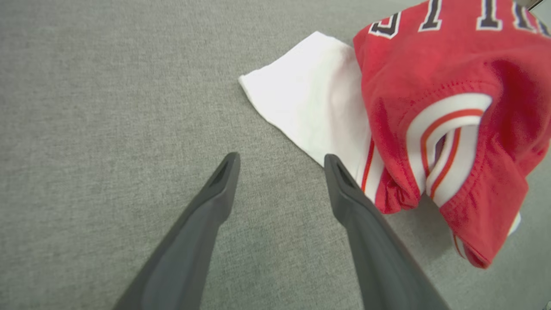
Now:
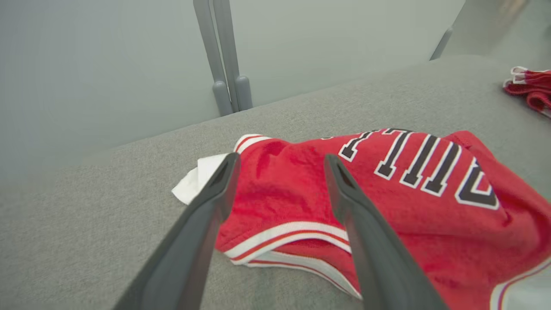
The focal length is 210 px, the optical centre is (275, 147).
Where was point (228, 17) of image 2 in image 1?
out of view
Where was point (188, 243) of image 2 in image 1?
on the gripper
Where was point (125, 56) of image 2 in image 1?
out of view
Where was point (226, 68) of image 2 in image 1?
out of view
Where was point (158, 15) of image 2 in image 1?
out of view
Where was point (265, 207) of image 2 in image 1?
moved
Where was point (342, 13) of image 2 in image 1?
out of view
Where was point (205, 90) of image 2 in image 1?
out of view
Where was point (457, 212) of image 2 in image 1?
moved
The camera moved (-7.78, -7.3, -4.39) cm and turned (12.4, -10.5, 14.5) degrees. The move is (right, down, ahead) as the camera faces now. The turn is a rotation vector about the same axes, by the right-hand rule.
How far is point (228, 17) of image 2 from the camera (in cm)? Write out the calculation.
Match in image 1: out of view, so can't triangulate
Estimated depth ≈ 48.9 cm
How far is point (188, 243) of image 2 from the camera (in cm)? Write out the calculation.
Match in image 1: it moves with the camera, so can't triangulate
Estimated depth ≈ 6.1 cm
